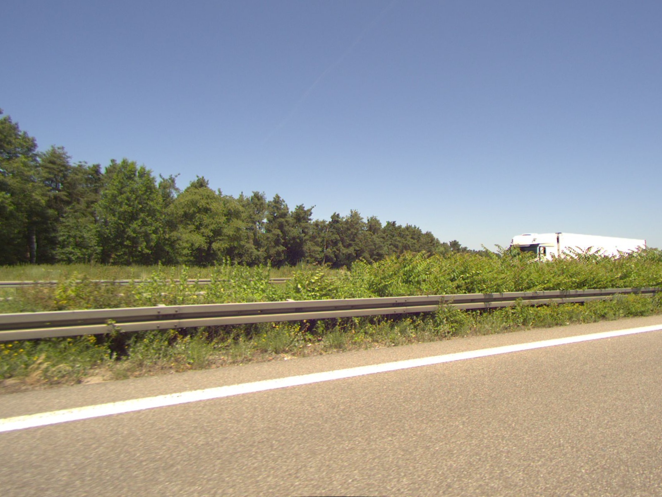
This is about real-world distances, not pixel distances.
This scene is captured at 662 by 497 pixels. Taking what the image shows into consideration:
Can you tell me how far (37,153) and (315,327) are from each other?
188 ft

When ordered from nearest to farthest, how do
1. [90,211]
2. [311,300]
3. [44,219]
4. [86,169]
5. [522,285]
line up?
[311,300], [522,285], [44,219], [86,169], [90,211]

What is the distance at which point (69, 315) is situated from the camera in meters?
5.03

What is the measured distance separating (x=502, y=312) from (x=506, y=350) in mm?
2571

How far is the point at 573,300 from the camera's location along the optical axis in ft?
34.7

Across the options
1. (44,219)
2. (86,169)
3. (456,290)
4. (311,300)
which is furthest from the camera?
(86,169)

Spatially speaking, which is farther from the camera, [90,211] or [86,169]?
[90,211]

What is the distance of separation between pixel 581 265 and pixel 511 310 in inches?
125

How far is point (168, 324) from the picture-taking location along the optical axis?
5598mm

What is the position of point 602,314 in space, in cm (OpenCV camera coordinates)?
(704, 164, 1038)

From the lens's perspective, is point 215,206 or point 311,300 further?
point 215,206

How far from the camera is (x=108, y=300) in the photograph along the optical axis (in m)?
5.46

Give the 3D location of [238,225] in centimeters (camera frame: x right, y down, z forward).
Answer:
(-1397, -338, 6242)

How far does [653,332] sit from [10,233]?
53.4 metres

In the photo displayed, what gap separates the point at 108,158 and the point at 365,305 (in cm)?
6969

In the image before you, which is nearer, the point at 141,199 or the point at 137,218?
the point at 137,218

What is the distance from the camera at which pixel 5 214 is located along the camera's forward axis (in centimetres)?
4739

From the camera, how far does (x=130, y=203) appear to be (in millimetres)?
56406

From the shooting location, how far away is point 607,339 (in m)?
7.20

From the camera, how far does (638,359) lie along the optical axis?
595 centimetres

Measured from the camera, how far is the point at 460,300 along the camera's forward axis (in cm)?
833

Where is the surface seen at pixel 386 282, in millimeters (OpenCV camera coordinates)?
(1091, 645, 7972)

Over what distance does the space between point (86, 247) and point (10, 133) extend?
1544cm
